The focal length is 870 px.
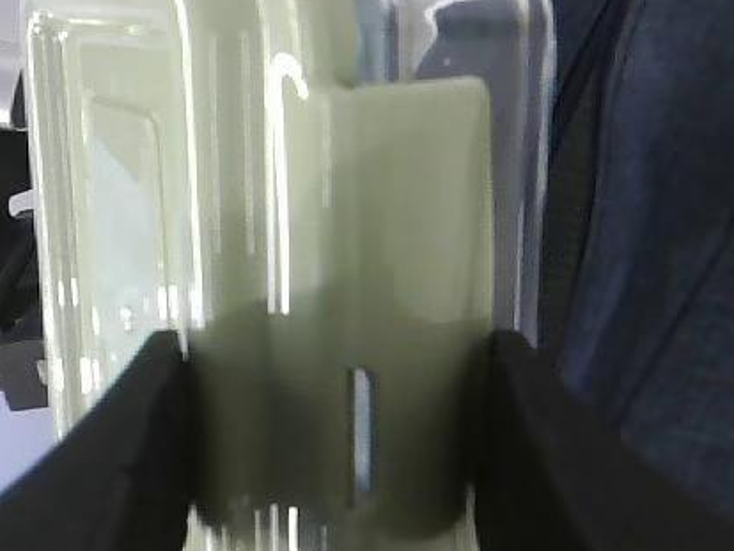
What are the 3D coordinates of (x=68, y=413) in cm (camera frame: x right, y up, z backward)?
(-5.8, -2.7, -17.0)

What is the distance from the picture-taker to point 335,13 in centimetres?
9.2

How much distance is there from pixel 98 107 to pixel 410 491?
0.076m

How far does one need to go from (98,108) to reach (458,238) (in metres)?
0.067

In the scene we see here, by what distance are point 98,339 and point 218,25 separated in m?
0.074

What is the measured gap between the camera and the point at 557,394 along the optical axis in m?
0.100

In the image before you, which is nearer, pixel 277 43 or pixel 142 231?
pixel 277 43

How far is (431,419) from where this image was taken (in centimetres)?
10.4

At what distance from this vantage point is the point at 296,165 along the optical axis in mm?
95

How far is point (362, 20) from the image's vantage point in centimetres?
9.4

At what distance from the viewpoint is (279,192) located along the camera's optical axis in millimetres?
97

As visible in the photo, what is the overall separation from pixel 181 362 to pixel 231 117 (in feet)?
0.103

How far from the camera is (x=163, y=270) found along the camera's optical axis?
12.4 centimetres

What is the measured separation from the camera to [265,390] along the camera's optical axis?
0.104 m

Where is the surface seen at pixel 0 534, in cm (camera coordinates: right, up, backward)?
(-3.1, -2.2, -7.5)

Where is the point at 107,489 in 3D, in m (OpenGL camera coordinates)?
(-0.024, -0.020, -0.082)

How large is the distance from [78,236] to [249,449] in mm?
63

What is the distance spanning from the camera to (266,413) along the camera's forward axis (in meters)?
0.105

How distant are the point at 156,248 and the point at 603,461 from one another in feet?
0.227

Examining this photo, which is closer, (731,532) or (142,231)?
(731,532)
